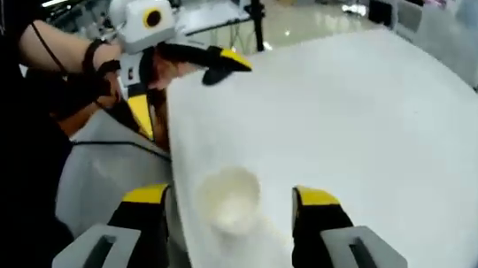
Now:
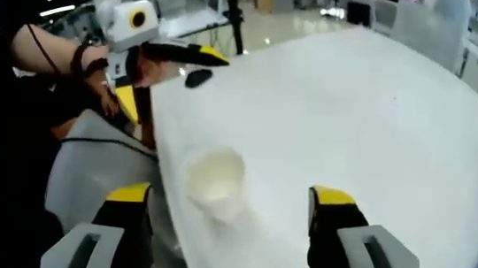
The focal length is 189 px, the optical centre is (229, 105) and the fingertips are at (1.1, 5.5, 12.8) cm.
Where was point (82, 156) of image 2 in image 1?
[94, 159]
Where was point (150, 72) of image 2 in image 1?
[166, 73]
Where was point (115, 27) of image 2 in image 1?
[128, 27]
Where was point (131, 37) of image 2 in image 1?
[145, 38]
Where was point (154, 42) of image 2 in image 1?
[171, 43]
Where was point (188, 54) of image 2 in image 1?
[207, 57]
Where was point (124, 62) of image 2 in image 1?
[138, 65]
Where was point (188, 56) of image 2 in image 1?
[208, 59]
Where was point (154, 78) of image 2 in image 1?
[170, 78]
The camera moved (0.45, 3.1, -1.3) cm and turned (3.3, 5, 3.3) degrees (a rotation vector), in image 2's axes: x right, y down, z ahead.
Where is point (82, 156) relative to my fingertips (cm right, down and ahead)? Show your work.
Match in image 1: (94, 159)
Lens distortion: too large to triangulate
Depth by eye ≈ 22.3 cm
Right of the camera ≈ -23.2 cm
Down from the camera ≈ 8.0 cm
From the fingertips = (right, down, depth) − fingertips = (-23.2, 8.0, 22.3) − (1.1, 5.5, 12.8) = (-24.3, 2.5, 9.5) cm
Between the fingers? no
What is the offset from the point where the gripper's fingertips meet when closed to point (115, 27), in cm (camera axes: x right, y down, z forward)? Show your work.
Match in image 1: (128, 27)
Lens distortion: too large to triangulate
Depth by eye ≈ 20.5 cm
Right of the camera ≈ -15.4 cm
Down from the camera ≈ -10.6 cm
From the fingertips = (right, down, depth) − fingertips = (-15.4, -10.6, 20.5) − (1.1, 5.5, 12.8) = (-16.5, -16.1, 7.7) cm
Between the fingers? no
